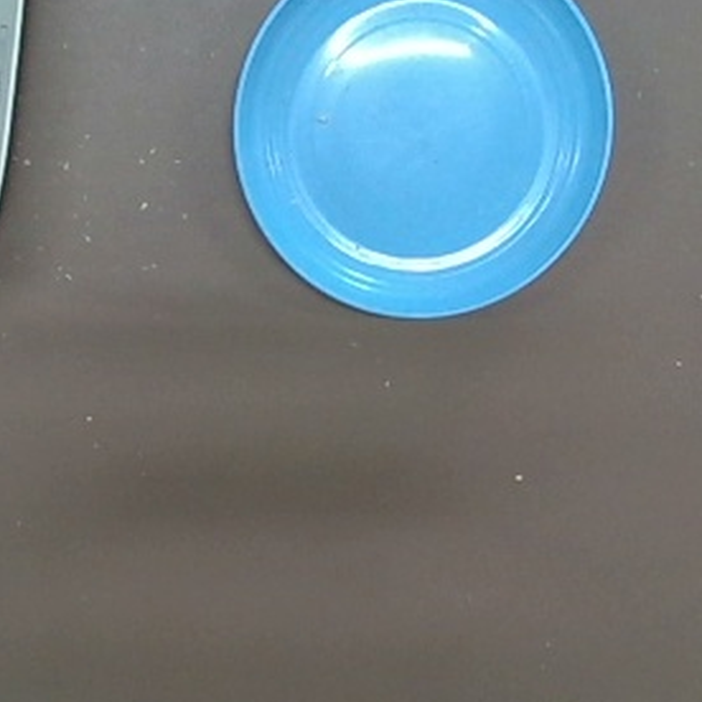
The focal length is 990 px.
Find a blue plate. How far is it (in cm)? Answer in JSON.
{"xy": [423, 123], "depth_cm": 53.0}
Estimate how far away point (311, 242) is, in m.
0.537
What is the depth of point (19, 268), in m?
0.551
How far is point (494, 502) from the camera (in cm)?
59.6
